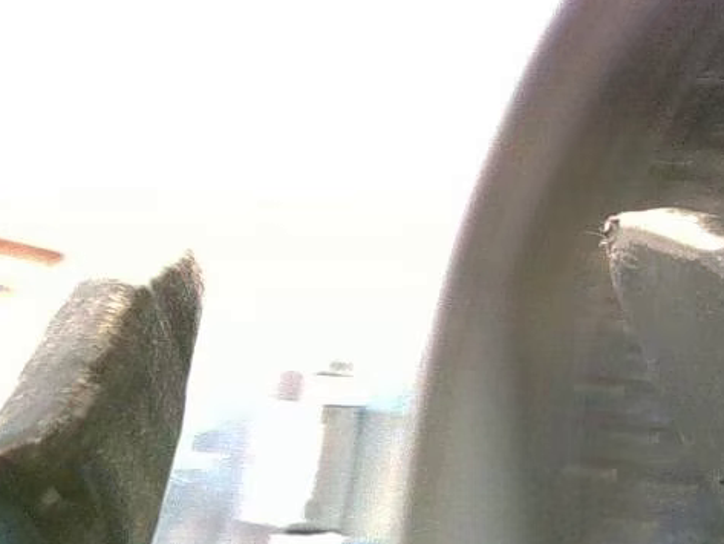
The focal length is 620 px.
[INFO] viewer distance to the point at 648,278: 0.089 meters
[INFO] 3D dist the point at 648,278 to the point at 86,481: 0.076 meters
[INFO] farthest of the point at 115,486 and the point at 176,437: the point at 176,437
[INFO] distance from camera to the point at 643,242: 0.088 meters
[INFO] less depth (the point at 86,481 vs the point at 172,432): the point at 86,481
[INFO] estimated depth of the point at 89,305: 0.070 meters
